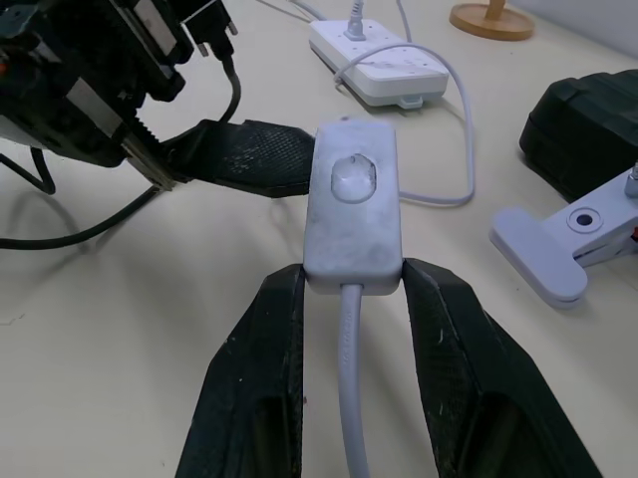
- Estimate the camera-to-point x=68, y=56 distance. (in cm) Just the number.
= 11.1
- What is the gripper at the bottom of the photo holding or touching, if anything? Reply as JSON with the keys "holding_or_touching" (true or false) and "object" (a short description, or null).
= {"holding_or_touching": true, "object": "small white rectangular box with a round button and a white cord"}
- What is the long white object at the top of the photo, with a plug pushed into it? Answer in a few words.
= A power strip
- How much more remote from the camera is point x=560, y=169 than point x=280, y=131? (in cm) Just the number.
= 14.0
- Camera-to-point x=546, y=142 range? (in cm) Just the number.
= 29.0
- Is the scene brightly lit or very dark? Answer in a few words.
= Brightly lit
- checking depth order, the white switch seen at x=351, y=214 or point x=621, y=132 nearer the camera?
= white switch seen at x=351, y=214
